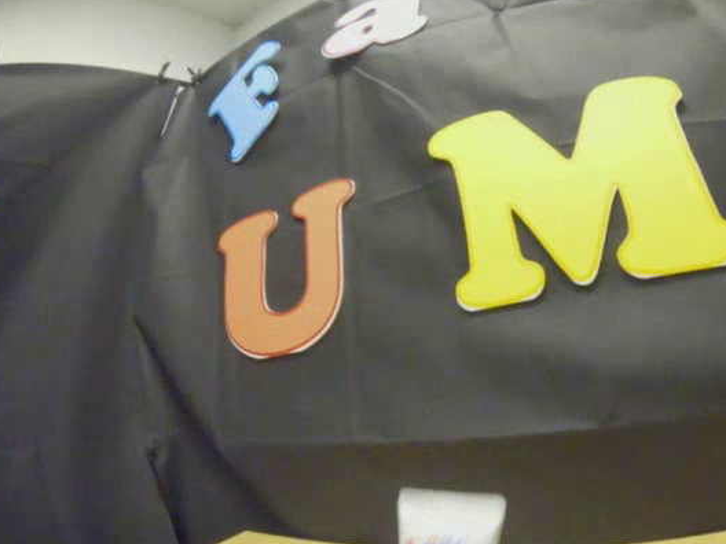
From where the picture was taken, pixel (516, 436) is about 44 cm away.
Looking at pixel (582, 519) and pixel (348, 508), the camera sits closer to pixel (582, 519).
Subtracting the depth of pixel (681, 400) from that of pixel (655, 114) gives 10 cm.
